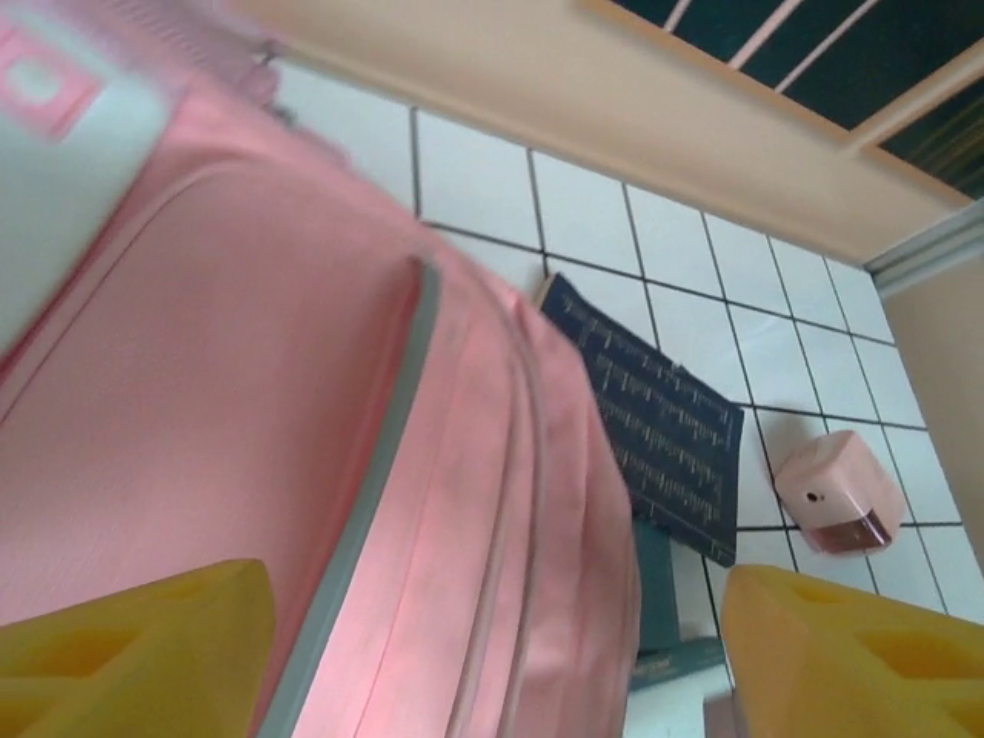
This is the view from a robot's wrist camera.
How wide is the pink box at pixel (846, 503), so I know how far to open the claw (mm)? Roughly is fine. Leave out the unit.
77
